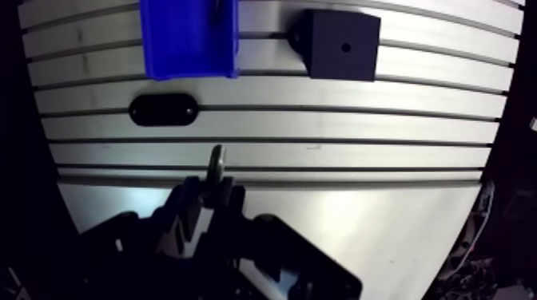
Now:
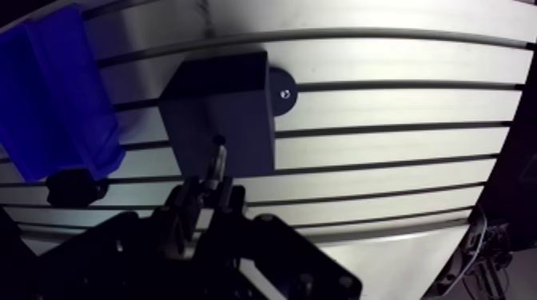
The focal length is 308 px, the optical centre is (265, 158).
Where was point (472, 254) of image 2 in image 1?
[484, 215]
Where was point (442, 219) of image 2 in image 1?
[461, 177]
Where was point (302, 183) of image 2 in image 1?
[367, 123]
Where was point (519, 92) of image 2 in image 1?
[512, 70]
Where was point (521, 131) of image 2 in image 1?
[506, 165]
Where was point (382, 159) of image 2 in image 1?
[423, 108]
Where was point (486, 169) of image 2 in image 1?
[492, 131]
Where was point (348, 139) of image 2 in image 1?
[403, 87]
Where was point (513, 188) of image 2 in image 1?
[497, 223]
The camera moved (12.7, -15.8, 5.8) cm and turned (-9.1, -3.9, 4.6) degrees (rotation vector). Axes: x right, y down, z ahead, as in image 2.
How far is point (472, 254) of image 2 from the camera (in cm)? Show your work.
In image 1: (484, 215)
Lens distortion: too large to triangulate
Depth: about 40.7 cm
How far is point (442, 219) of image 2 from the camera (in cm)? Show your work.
In image 1: (461, 177)
Lens distortion: too large to triangulate
Depth: about 38.9 cm
